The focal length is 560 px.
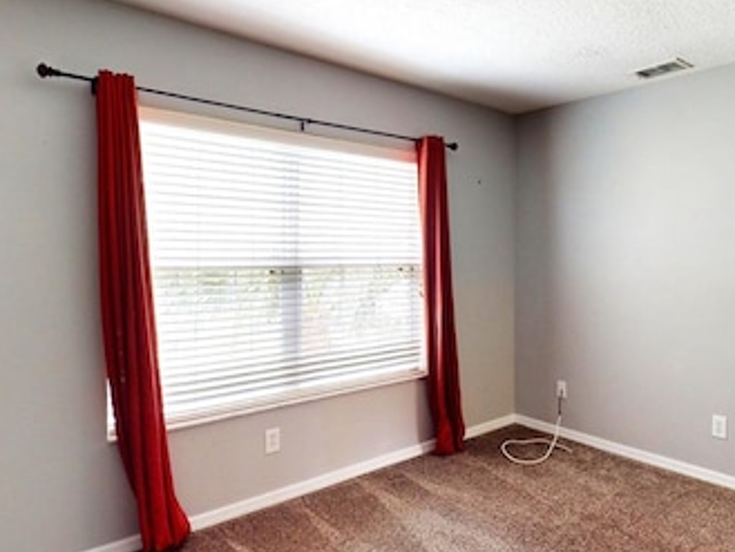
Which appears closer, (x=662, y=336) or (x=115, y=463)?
(x=115, y=463)

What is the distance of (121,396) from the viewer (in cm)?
260

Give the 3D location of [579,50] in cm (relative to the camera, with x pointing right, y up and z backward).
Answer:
(114, 120, -281)

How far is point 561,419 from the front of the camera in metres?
3.93

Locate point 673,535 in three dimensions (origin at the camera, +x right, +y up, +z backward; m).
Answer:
(1.45, -1.22, -2.50)

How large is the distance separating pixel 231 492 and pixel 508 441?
6.11 feet

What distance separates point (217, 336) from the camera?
2.99m

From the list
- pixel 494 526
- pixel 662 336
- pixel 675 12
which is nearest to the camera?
pixel 675 12

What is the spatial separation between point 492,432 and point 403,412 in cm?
86

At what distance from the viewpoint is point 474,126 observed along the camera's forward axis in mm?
3966

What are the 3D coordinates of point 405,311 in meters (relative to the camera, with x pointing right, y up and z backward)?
(0.28, -0.23, -3.74)

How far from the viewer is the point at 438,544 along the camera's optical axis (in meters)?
2.61

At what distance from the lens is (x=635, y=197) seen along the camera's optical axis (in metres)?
3.40

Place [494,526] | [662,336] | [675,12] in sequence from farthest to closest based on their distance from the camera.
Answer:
[662,336], [494,526], [675,12]

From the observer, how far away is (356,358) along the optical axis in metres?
3.50

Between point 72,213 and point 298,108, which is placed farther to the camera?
point 298,108

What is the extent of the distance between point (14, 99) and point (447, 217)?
2.33m

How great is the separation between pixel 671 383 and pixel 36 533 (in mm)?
3254

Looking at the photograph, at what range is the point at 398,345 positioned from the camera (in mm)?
3702

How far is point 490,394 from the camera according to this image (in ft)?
13.7

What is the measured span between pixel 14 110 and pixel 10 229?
47cm

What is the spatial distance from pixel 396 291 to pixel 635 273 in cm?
156

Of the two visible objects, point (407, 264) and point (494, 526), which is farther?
point (407, 264)
